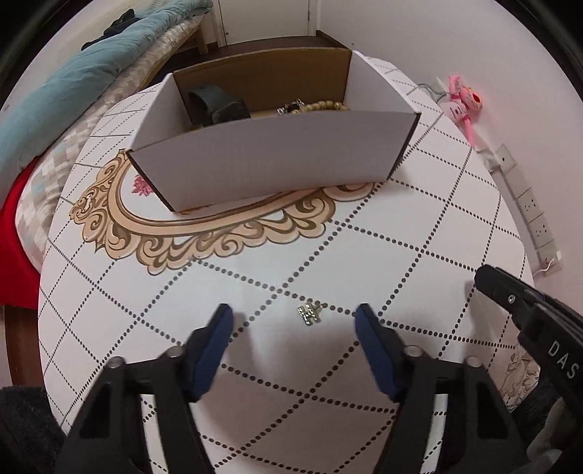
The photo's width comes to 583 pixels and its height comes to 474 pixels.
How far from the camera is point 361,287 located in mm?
136

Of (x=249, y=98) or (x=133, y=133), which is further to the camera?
(x=249, y=98)

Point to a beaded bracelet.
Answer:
[323,105]

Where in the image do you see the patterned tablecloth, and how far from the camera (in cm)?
(255, 277), 13.8 cm

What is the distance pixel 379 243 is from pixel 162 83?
219 millimetres

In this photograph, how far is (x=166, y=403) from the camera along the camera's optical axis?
0.046 meters

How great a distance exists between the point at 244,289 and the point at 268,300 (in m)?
0.017

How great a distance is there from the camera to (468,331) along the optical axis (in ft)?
0.393

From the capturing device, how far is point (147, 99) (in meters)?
0.243

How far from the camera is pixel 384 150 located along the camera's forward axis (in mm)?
132

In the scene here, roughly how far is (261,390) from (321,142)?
15.2cm

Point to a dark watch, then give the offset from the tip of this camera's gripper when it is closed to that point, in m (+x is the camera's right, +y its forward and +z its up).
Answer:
[214,105], offset (-0.059, 0.006, 0.141)

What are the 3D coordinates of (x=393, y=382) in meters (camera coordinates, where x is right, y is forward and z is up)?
(0.034, 0.060, -0.046)

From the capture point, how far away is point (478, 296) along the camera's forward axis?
12.9 cm

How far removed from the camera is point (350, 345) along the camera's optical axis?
0.122 meters

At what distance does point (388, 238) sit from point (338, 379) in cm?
10.0

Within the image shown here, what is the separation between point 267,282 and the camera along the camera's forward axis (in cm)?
13.7

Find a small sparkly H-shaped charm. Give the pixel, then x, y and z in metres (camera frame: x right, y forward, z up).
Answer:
[309,314], at (0.010, 0.130, -0.040)

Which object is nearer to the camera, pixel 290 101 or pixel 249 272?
pixel 249 272

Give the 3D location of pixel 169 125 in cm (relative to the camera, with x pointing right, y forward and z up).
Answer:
(-10.1, 14.2, 9.9)

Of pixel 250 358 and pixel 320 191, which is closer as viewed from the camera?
pixel 250 358

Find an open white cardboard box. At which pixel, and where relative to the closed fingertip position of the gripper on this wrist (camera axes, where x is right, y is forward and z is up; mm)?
[269, 152], offset (-14, -8, 90)
